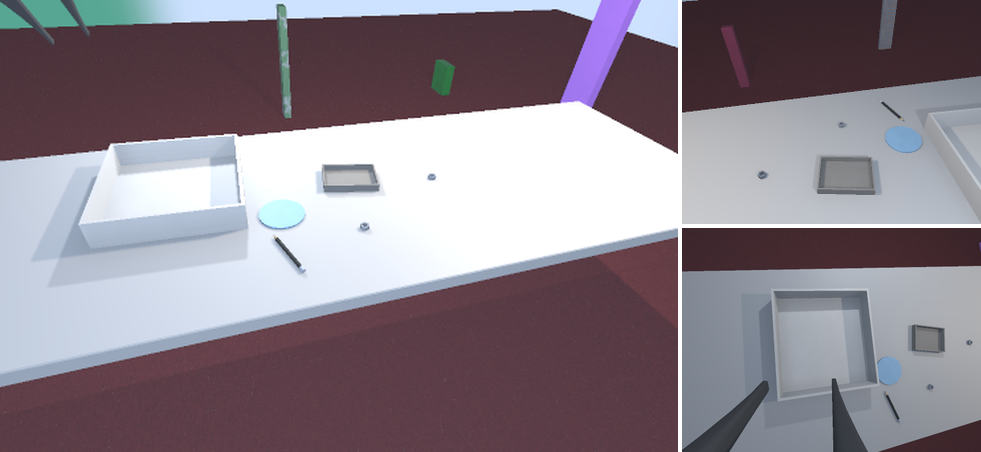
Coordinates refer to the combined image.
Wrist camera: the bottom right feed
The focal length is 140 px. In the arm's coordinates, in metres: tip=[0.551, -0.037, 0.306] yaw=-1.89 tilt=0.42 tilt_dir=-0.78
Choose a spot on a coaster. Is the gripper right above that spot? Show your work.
Coaster: at (889, 370)
Where the gripper would land: (802, 361)
Error right in the picture: about 0.277 m
Error up in the picture: about -0.041 m
Picture right, in the arm's axes = (cos(yaw), sin(yaw)) = (cos(-1.89), sin(-1.89)) = (-0.314, -0.949)
Picture up, in the arm's axes = (-sin(yaw), cos(yaw)) = (0.949, -0.314)
Move = error right * picture right + error up * picture up = 0.277 * (-0.314, -0.949) + (-0.041) * (0.949, -0.314) = (-0.126, -0.250) m
New position = tip + move = (0.551, -0.037) + (-0.126, -0.250) = (0.425, -0.287) m
Distance to move = sqrt((-0.126)^2 + (-0.250)^2) = 0.280 m
Lined up (within 0.02 m)? 0.280 >= 0.02, so no
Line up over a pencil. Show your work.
Pencil: at (893, 407)
Where the gripper would land: (802, 361)
Error right in the picture: about 0.280 m
Error up in the picture: about -0.158 m
Picture right, in the arm's axes = (cos(yaw), sin(yaw)) = (cos(-1.89), sin(-1.89)) = (-0.314, -0.949)
Picture up, in the arm's axes = (-sin(yaw), cos(yaw)) = (0.949, -0.314)
Move = error right * picture right + error up * picture up = 0.280 * (-0.314, -0.949) + (-0.158) * (0.949, -0.314) = (-0.238, -0.216) m
New position = tip + move = (0.551, -0.037) + (-0.238, -0.216) = (0.313, -0.253) m
Distance to move = sqrt((-0.238)^2 + (-0.216)^2) = 0.321 m
Lined up already (within 0.02 m)? 0.321 >= 0.02, so no
